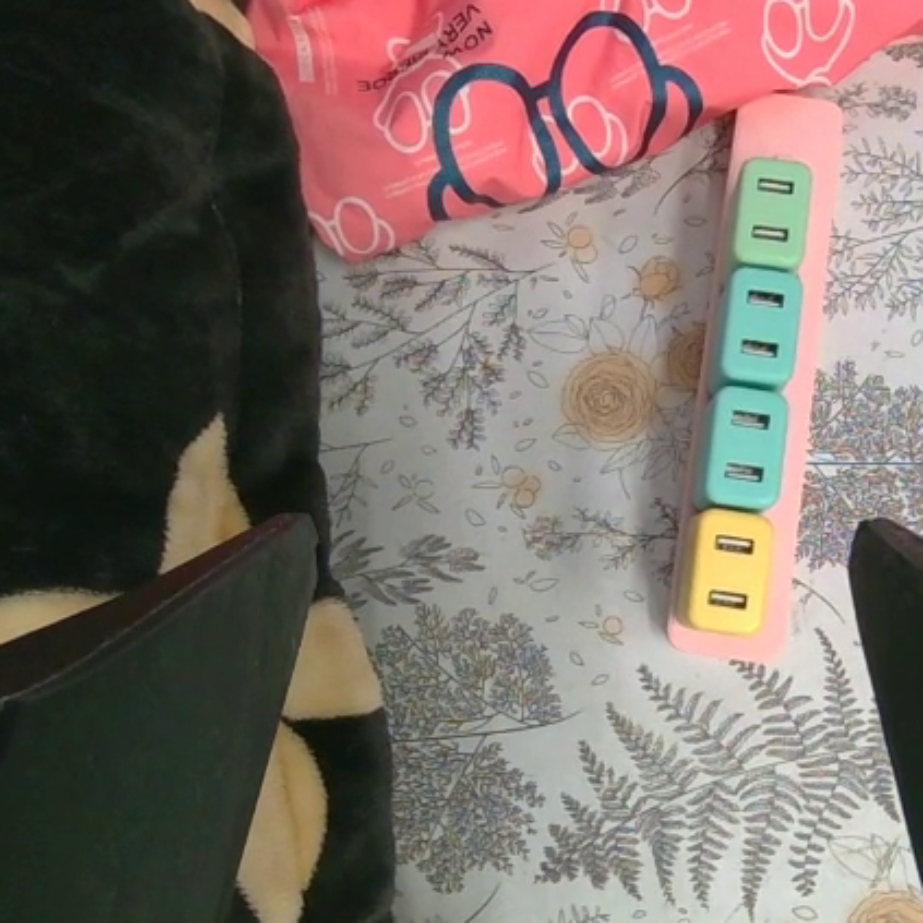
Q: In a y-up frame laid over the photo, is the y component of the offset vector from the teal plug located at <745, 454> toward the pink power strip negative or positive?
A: positive
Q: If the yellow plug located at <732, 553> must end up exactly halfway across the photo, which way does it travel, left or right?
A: left
